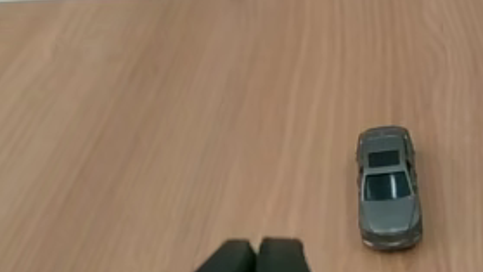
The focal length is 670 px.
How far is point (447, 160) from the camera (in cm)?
31.9
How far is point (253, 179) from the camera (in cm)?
32.1
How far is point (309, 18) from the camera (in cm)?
43.9
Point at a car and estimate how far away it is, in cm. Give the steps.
Position in the image: (392, 224)
Opposite edges: (357, 189), (418, 186)
Size in pixels = √((418 − 357)² + (189 − 186)²) = 61 px
Real size ≈ 2.6 cm
Distance = focal length × real size ÷ size in pixels = 670 × 2.6 ÷ 61 = 28.6 cm
